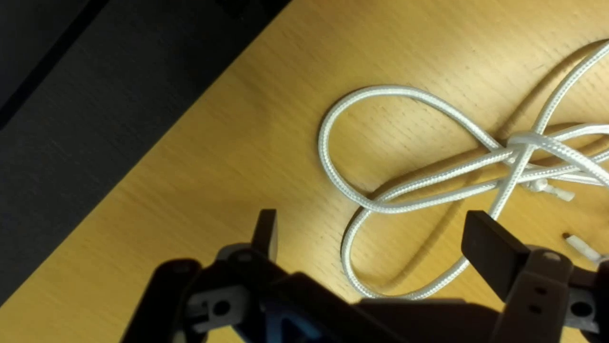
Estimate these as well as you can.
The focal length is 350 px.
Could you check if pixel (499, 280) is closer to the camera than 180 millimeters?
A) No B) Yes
B) Yes

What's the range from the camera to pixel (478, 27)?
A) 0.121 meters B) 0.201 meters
B) 0.201 meters

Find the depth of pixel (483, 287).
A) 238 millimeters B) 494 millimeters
A) 238 millimeters

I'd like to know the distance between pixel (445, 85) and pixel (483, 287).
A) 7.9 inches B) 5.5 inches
B) 5.5 inches

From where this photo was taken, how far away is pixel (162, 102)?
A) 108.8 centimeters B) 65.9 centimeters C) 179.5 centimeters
A) 108.8 centimeters

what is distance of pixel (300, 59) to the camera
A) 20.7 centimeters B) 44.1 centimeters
A) 20.7 centimeters

